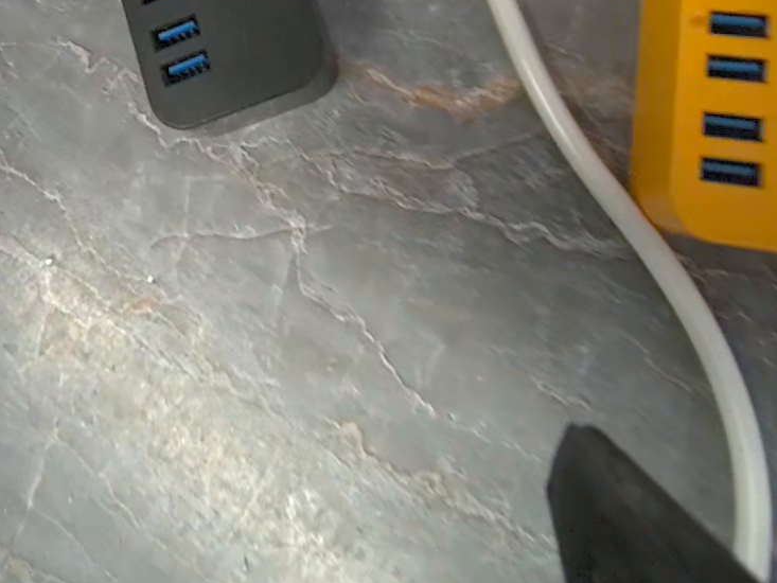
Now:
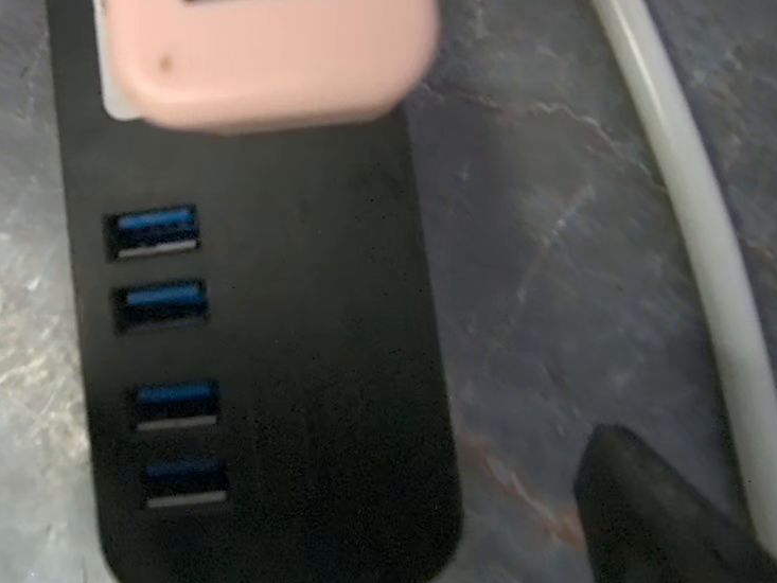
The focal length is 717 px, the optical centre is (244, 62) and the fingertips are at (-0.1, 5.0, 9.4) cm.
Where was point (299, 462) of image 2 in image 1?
[240, 40]
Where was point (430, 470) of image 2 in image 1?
[305, 16]
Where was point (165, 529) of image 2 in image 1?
[181, 92]
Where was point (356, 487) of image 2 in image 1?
[269, 36]
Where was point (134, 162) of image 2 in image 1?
out of view
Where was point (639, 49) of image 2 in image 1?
out of view
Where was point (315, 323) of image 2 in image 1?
out of view
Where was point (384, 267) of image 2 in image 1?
out of view
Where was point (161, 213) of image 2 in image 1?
out of view
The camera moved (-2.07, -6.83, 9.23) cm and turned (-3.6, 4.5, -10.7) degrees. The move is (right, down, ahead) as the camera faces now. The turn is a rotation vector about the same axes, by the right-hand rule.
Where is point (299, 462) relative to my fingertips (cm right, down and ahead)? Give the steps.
Same point in image 1: (240, 40)
Lens distortion: small
Without the rotation = (240, 40) rotated by (3.6, -4.5, 10.7) degrees = (192, -11)
Shift in y = -11 - 462 = -473 px
Pixels from centre = -11 - 62 = -73 px
Depth = (focal length * move down - pixels from centre * move ahead) / shift = (717 * (-6.83) - (-73) * 9.23) / (-473) = (-4897.11 - (-673.79)) / (-473) = -4223.32 / (-473) = 8.9 cm
Right of the camera: about 0.7 cm
Down from the camera: about 4.7 cm
From the fingertips = (right, down, depth) - fingertips = (0.7, 4.7, 8.9) - (-0.1, 5.0, 9.4) = (0.8, -0.3, -0.5) cm
Would closing now pinch that exact spot? yes
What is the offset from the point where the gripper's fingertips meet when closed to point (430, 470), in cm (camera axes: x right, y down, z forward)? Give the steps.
Same point in image 1: (305, 16)
Lens distortion: small
Without the rotation = (305, 16) rotated by (3.6, -4.5, 10.7) degrees = (261, -22)
Shift in y = -22 - 470 = -492 px
Pixels from centre = -22 - 62 = -84 px
Depth = (focal length * move down - pixels from centre * move ahead) / shift = (717 * (-6.83) - (-84) * 9.23) / (-492) = (-4897.11 - (-775.32)) / (-492) = -4121.79 / (-492) = 8.4 cm
Right of the camera: about 2.2 cm
Down from the camera: about 4.5 cm
From the fingertips = (right, down, depth) - fingertips = (2.2, 4.5, 8.4) - (-0.1, 5.0, 9.4) = (2.3, -0.5, -1.0) cm
Would closing now pinch that exact spot? maybe
